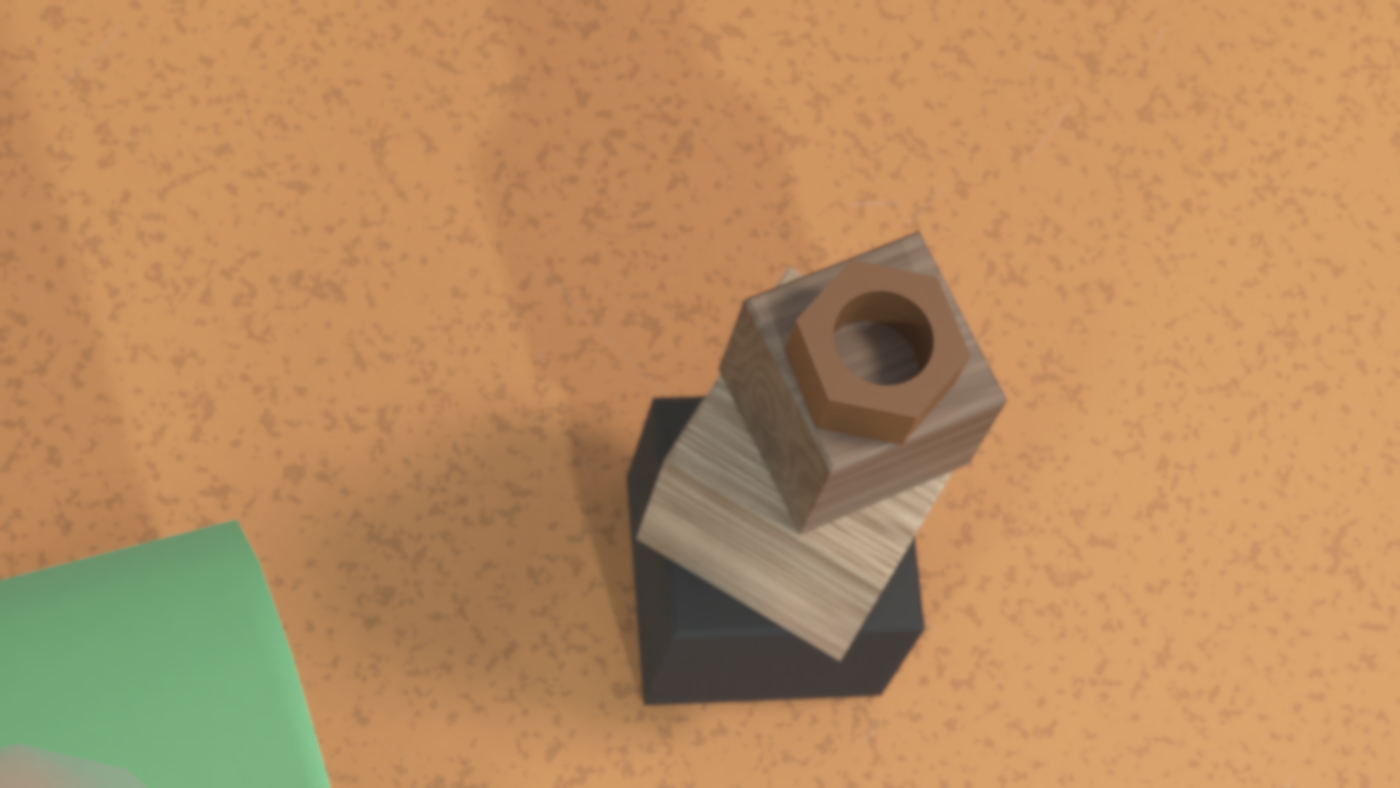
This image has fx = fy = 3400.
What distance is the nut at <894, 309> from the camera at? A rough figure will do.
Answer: Somewhere near 571 millimeters.
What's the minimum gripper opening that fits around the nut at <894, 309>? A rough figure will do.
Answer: About 32 millimeters.
